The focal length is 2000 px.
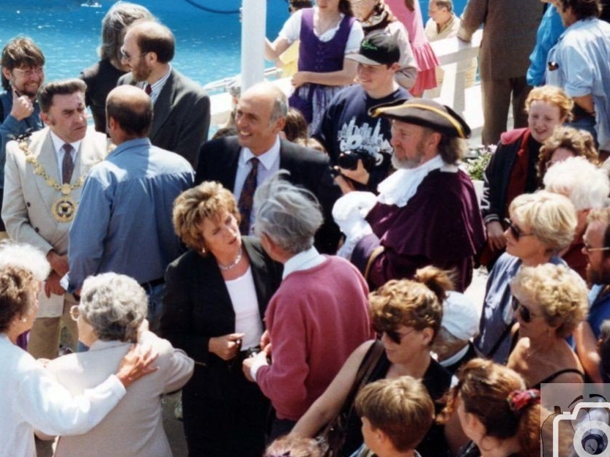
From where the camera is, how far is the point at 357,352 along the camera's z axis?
6.61 meters

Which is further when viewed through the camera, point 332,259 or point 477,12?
point 477,12

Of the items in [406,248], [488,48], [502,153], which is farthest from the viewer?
[488,48]

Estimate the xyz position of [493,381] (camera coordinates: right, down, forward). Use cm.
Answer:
(55, 44, 577)

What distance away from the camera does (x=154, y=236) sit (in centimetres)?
867

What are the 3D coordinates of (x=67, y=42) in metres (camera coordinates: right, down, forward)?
(-5.46, -4.28, 45.89)

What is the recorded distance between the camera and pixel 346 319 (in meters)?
7.01

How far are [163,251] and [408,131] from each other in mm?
1404

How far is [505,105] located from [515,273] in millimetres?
7593

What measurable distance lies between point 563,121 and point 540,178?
505 mm

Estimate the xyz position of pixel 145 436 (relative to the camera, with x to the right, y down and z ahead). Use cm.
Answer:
(-57, 75, 718)

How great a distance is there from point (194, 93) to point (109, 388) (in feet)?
12.0

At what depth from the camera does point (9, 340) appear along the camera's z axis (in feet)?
22.7

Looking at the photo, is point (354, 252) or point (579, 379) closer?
point (579, 379)

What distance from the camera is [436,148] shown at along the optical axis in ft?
26.2

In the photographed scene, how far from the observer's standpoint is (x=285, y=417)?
7068mm

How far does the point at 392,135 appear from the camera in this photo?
846cm

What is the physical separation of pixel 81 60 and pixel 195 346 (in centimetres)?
3571

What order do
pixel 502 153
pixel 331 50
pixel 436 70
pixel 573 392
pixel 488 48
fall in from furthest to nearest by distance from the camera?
pixel 436 70 → pixel 488 48 → pixel 331 50 → pixel 502 153 → pixel 573 392

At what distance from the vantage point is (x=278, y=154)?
8.89 m

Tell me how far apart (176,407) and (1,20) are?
1618 inches

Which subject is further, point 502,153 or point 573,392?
point 502,153

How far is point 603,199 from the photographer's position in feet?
26.7
